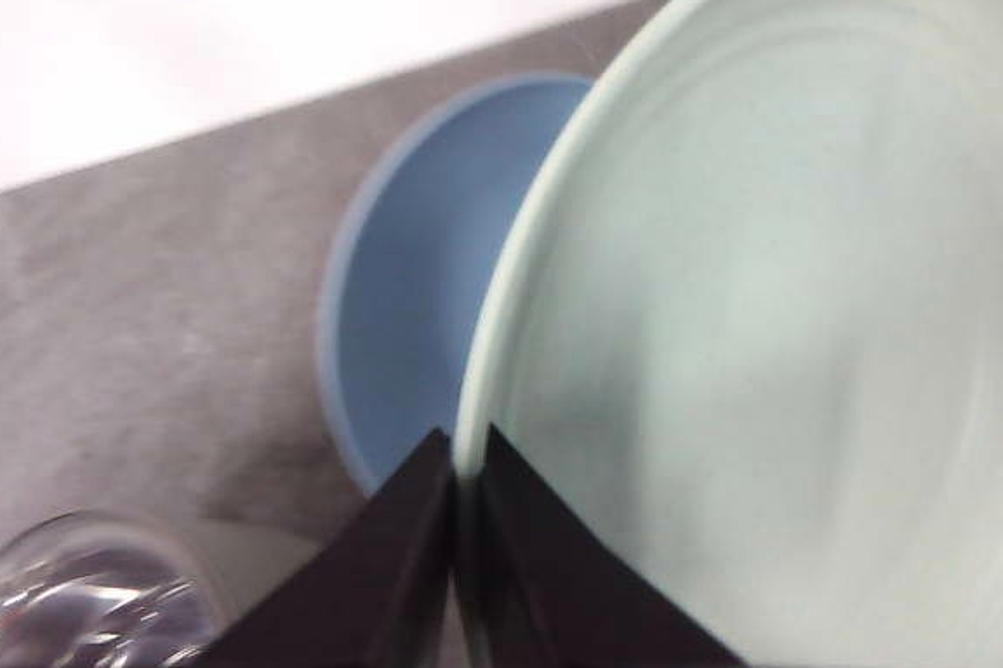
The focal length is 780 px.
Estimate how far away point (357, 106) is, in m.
0.604
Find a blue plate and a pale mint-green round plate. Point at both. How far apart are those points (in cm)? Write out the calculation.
Blue plate: pixel (430, 216), depth ≈ 30.7 cm
Pale mint-green round plate: pixel (737, 345), depth ≈ 15.7 cm
Difference across the image ≈ 7.6 cm
Depth difference = 30.7 - 15.7 = 15.0 cm
Distance = √(difference across the image² + depth difference²) = √(7.6² + 15.0²) = 16.8 cm
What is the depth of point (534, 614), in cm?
7.4
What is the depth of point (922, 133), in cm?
16.5
